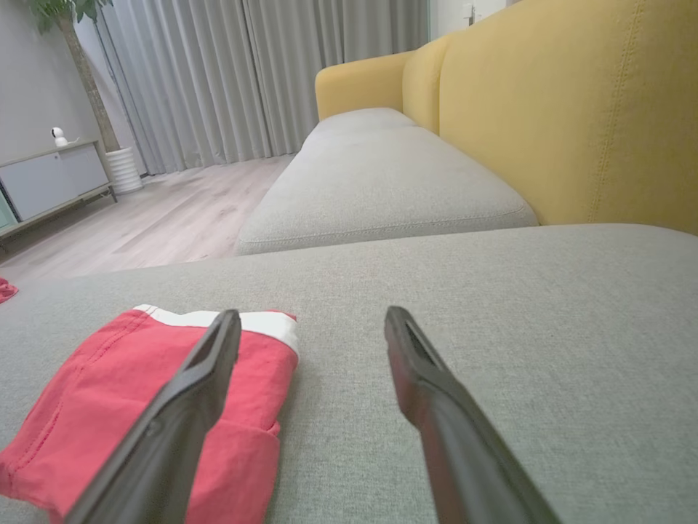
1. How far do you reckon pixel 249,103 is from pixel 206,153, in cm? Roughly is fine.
69 cm.
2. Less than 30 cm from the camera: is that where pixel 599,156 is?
No.
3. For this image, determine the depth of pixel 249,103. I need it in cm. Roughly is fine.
357 cm.
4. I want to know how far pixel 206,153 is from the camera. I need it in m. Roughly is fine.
3.75 m.
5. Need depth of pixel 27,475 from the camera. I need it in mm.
152 mm.
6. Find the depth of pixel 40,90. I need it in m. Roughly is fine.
2.52 m.
